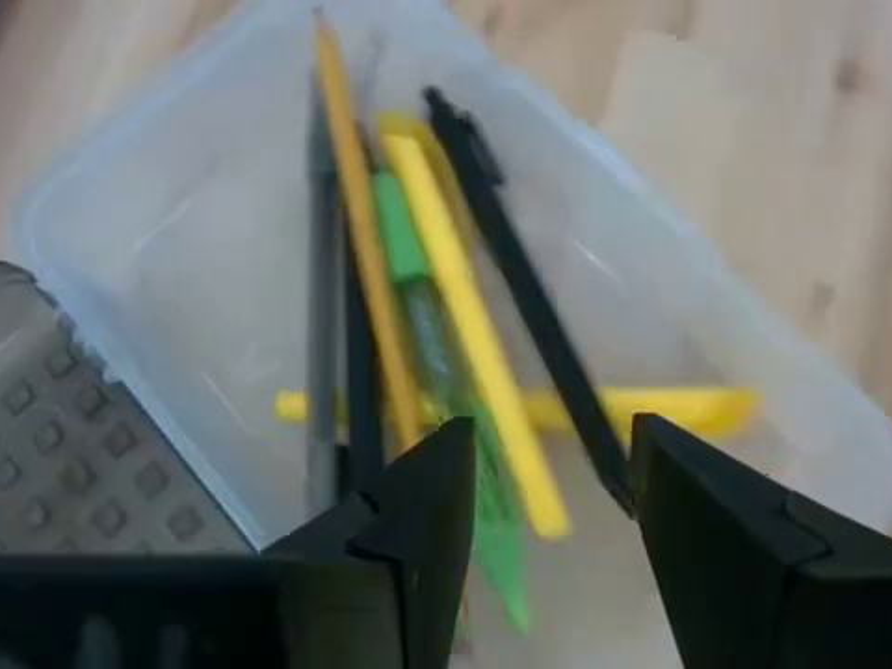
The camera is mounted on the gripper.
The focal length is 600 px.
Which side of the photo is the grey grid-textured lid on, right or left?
Left
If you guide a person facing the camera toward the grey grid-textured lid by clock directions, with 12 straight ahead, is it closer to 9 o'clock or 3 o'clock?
3 o'clock
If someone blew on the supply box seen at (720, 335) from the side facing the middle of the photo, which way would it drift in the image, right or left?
Right
